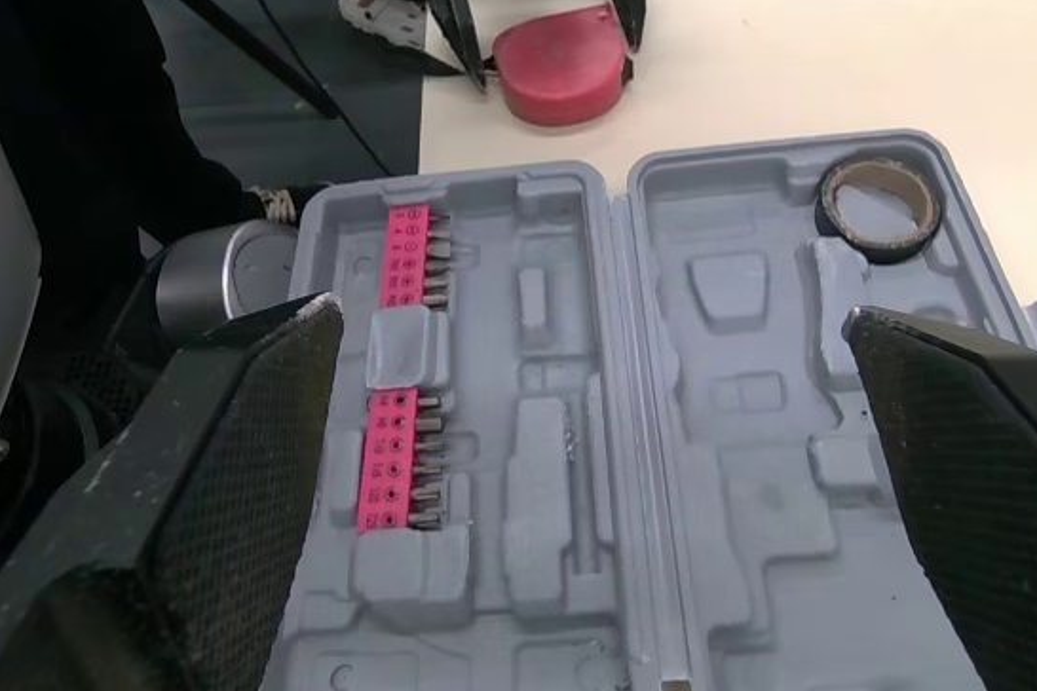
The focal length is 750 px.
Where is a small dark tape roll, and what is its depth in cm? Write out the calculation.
Pixel: (886, 175)
Edge pixels: (825, 178), (931, 237)
Span in the image = sqrt((931 - 825)^2 + (237 - 178)^2) = 121 px
Actual span ≈ 4.2 cm
Depth = focal length * actual span / span in the image = 750 * 4.2 / 121 = 26.0 cm
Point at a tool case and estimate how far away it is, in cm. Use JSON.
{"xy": [669, 504], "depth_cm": 21.9}
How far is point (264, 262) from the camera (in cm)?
33.9
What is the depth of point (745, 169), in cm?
28.7
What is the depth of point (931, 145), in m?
0.275
